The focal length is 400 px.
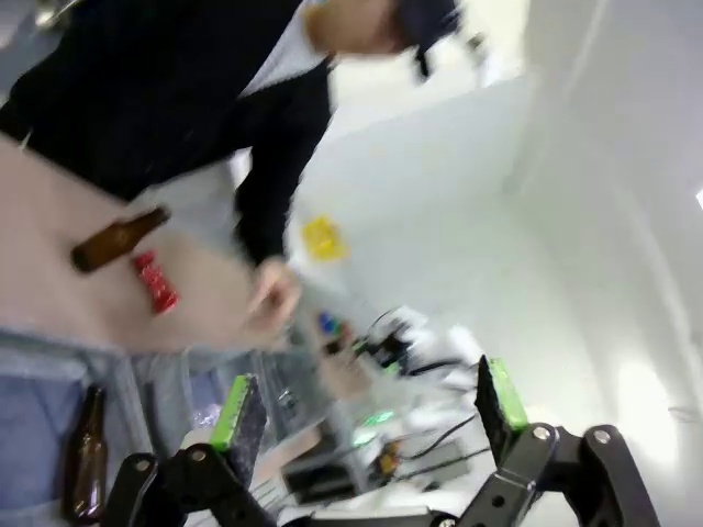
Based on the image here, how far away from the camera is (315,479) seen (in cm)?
248.3

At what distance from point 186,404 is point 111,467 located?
0.147 m

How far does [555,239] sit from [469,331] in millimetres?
1161

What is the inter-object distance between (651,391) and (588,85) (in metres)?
2.084

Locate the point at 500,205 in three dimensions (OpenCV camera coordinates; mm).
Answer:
(1424, -609, 3616)

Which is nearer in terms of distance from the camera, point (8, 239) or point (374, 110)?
point (8, 239)

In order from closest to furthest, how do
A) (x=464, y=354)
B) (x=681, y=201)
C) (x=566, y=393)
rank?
(x=464, y=354)
(x=681, y=201)
(x=566, y=393)

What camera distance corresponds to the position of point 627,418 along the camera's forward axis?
8.723ft

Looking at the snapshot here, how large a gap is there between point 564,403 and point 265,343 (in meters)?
3.302

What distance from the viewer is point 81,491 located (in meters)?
0.322

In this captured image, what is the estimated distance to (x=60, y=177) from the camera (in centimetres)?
53.6

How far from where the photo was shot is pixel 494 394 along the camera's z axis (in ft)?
0.378

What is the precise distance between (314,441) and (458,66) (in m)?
2.049

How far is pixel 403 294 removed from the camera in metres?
3.811

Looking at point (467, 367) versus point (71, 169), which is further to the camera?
point (467, 367)

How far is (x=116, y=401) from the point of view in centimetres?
45.6

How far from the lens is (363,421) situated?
8.122 feet

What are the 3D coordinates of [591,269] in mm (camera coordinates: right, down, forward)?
(1783, 0, 2603)

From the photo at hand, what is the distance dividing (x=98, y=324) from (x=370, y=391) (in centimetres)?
278.4

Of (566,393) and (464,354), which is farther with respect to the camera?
(566,393)

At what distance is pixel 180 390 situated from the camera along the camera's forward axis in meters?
0.522

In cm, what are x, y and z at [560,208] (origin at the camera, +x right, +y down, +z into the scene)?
(157.4, -46.2, 270.3)

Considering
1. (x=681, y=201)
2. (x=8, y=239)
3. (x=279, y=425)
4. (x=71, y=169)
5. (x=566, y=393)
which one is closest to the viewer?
(x=8, y=239)
